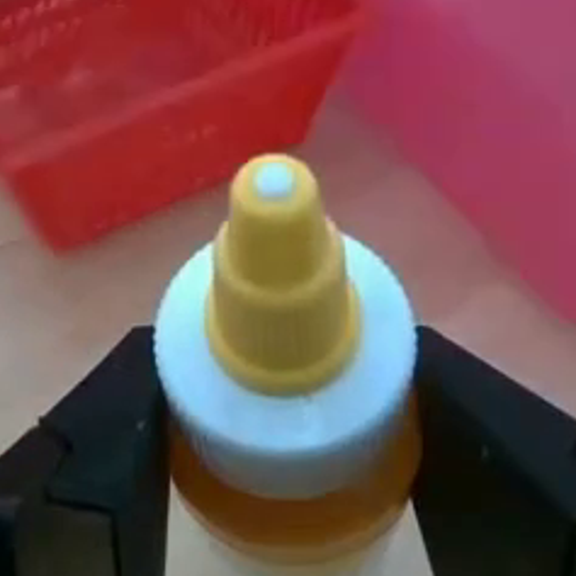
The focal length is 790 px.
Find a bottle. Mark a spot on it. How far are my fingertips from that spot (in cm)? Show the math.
Where the fingertips would meet: at (288, 356), depth ≈ 11.0 cm
Bottle: at (288, 317), depth ≈ 8.0 cm
Forward = object depth − fingertip depth = 8.0 − 11.0 = -3.0 cm
Right of the fingertips ≈ -0.3 cm
Down from the fingertips ≈ -0.9 cm
Total distance = √(forward² + right² + down²) = √((-3.0)² + (-0.3)² + (-0.9)²) = 3.1 cm
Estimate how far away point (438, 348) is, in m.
0.098
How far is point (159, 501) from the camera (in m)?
0.079
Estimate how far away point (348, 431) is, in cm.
8.4
